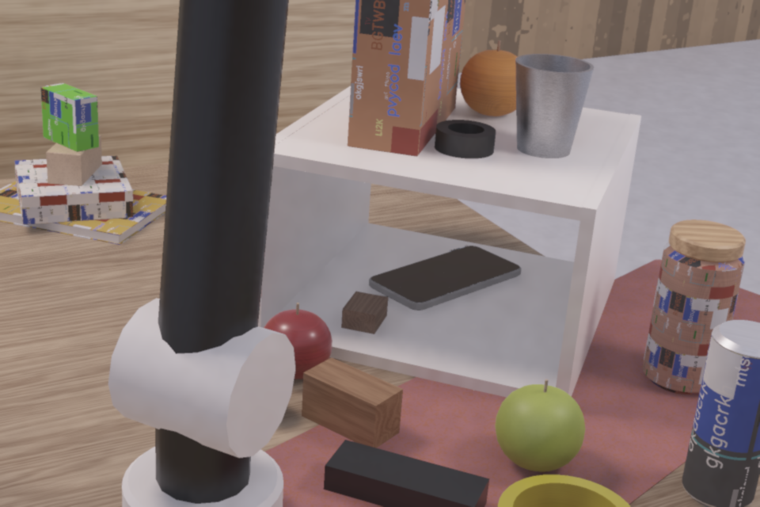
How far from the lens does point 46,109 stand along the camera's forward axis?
1233 millimetres

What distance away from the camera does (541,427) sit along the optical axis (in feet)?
2.692

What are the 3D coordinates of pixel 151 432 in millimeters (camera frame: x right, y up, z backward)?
(-177, -139, -869)

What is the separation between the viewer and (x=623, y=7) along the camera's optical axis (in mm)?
5018

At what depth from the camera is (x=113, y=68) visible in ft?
4.475

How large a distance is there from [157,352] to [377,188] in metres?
0.733

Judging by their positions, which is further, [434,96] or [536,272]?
[536,272]

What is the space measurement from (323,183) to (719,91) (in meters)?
3.852

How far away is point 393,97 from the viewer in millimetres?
944

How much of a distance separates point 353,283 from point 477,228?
243 millimetres

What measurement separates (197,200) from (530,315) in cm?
49.0

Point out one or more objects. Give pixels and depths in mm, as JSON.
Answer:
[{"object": "can", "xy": [727, 420], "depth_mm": 794}, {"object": "block", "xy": [351, 402], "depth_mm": 865}]

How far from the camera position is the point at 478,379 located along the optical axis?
3.137 ft

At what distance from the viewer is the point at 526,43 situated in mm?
4762

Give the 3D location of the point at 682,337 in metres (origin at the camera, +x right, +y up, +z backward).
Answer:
(0.256, -0.071, -0.953)

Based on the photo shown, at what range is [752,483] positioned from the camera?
81.7 centimetres

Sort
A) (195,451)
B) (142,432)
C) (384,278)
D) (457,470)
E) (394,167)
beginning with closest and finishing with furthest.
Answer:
(195,451), (457,470), (142,432), (394,167), (384,278)

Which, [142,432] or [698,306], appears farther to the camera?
[698,306]
